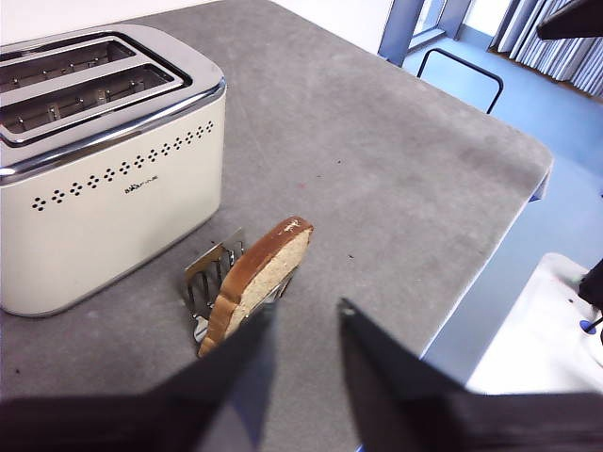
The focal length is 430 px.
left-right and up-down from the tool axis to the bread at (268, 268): 3 centimetres to the left, then 7 centimetres down
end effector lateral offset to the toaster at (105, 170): 15 centimetres to the left
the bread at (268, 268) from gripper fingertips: 20 centimetres
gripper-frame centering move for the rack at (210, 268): 11 centimetres to the left, then 13 centimetres down
